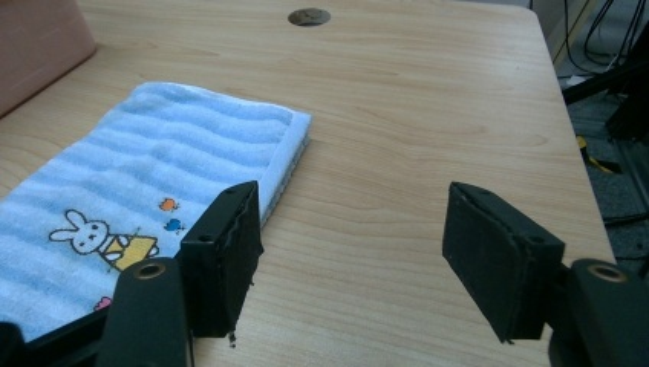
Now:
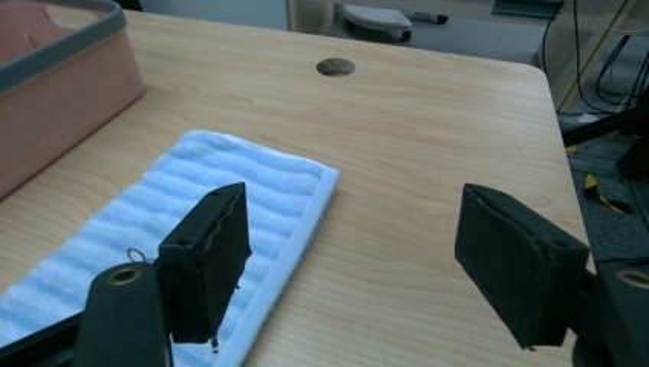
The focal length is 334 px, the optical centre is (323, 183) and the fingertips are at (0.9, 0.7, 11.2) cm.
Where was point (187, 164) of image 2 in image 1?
[139, 118]
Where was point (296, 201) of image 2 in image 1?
[262, 150]
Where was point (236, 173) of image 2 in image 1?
[195, 125]
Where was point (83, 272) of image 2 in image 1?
[10, 237]
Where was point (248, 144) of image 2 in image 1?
[208, 93]
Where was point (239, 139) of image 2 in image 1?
[198, 89]
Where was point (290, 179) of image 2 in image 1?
[255, 128]
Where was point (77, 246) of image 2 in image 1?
[4, 210]
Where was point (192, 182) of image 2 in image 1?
[144, 137]
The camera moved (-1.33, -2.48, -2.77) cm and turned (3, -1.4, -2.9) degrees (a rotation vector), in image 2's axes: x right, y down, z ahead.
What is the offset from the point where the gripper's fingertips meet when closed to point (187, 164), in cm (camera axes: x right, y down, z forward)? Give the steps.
Match in image 1: (139, 118)
Lens distortion: small
Corrected for the turn = (139, 118) rotated by (-3, 1.4, 2.9) degrees = (154, 128)
Disparity in y = 128 - 164 = -36 px
Pixels from centre = 128 - 183 = -55 px
Depth = (focal length * move down - pixels from centre * move ahead) / disparity = (334 * (-2.48) - (-55) * (-2.77)) / (-36) = (-828.32 - 152.35) / (-36) = -980.67 / (-36) = 27.2 cm
Right of the camera = (x - centre x) * depth / focal length = (187 - 323) * 27.2 / 334 = -11.1 cm
Down from the camera = (y - centre y) * depth / focal length = (164 - 183) * 27.2 / 334 = -1.5 cm
From the fingertips = (right, down, depth) - fingertips = (-11.1, -1.5, 27.2) - (0.9, 0.7, 11.2) = (-12.0, -2.2, 16.0) cm
Is that point where the fingertips would close? no
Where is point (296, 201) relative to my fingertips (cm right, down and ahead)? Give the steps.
Match in image 1: (262, 150)
Lens distortion: small
Corrected for the turn = (262, 150) rotated by (-3, 1.4, 2.9) degrees = (272, 165)
Disparity in y = 165 - 201 = -36 px
Pixels from centre = 165 - 183 = -18 px
Depth = (focal length * move down - pixels from centre * move ahead) / disparity = (334 * (-2.48) - (-18) * (-2.77)) / (-36) = (-828.32 - 49.86) / (-36) = -878.18 / (-36) = 24.4 cm
Right of the camera = (x - centre x) * depth / focal length = (296 - 323) * 24.4 / 334 = -2.0 cm
Down from the camera = (y - centre y) * depth / focal length = (201 - 183) * 24.4 / 334 = 1.3 cm
From the fingertips = (right, down, depth) - fingertips = (-2.0, 1.3, 24.4) - (0.9, 0.7, 11.2) = (-2.9, 0.6, 13.2) cm
Is that point where the fingertips would close? no
